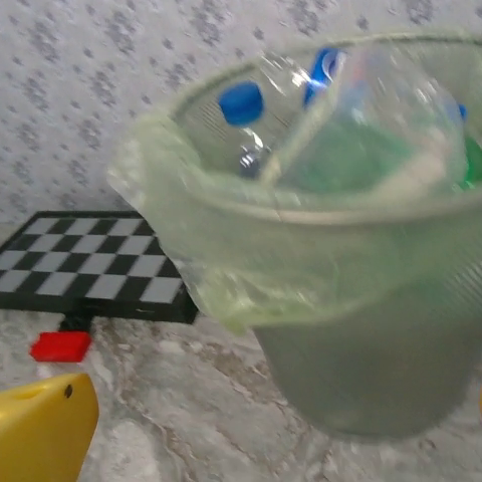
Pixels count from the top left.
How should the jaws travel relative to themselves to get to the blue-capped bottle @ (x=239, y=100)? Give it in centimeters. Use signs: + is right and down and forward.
[-3.3, -4.3, 23.2]
